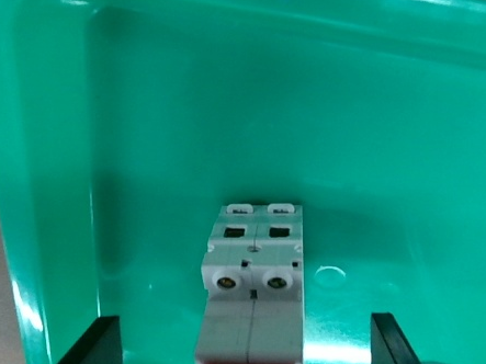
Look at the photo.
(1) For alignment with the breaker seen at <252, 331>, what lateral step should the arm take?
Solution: Right: 0.4 centimetres
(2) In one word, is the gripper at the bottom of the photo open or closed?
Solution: Open
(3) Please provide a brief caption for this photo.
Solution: Pale electrical device in a green tray
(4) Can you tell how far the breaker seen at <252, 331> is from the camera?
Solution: Roughly 13.8 centimetres
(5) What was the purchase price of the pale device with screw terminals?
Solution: The purchase price cannot be determined from the photo.
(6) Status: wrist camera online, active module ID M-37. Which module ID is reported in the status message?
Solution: The status message reports module ID M-37.
